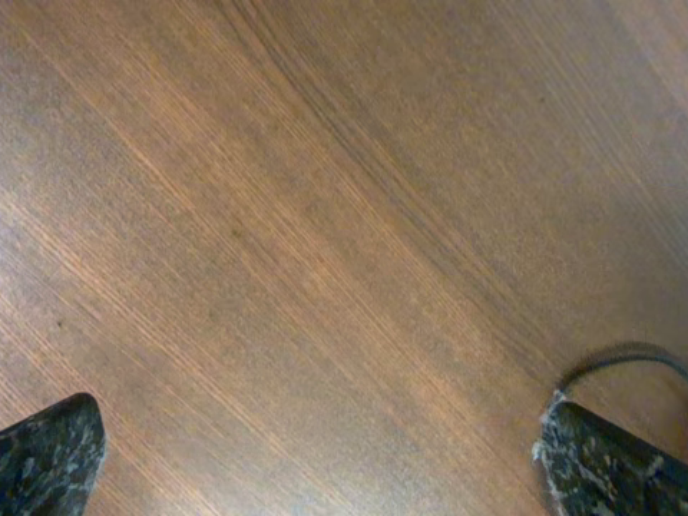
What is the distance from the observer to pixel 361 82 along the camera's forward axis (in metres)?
0.336

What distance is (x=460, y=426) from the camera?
0.350 m

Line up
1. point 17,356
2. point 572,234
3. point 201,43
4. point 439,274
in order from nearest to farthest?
point 17,356 → point 201,43 → point 439,274 → point 572,234

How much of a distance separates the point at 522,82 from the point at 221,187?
252mm

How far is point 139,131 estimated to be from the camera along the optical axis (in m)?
0.292

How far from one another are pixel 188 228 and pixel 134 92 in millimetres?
93

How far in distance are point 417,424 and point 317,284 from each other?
5.03 inches

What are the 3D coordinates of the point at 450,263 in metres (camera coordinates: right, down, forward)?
(0.080, 0.004, 0.352)

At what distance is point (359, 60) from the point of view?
0.335 m

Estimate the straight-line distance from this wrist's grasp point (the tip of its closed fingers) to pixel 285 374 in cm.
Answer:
22.7

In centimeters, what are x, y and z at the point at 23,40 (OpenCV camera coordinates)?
(-19.4, -13.1, 27.5)

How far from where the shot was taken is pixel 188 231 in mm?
299

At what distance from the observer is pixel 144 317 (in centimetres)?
29.1

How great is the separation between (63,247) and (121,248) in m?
0.033

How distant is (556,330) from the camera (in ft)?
1.236

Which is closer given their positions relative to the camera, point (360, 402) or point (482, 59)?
point (360, 402)

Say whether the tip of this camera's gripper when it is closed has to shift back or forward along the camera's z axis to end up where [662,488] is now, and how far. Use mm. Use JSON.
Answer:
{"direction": "back", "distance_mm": 29}

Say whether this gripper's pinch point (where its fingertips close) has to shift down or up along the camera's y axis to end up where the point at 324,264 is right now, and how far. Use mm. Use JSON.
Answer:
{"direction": "up", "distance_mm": 29}

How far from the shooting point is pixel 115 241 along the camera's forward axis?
11.30 inches

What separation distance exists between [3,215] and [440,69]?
12.24 inches

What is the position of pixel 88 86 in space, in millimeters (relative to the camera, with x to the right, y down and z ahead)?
(-159, -107, 285)

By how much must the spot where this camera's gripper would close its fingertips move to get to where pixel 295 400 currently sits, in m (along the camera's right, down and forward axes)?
(-0.030, 0.063, 0.221)

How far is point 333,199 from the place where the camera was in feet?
1.073

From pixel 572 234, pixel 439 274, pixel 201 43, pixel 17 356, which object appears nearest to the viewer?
pixel 17 356

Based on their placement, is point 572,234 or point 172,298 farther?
point 572,234

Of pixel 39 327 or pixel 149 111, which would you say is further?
pixel 149 111

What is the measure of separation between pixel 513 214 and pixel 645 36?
21.3 cm
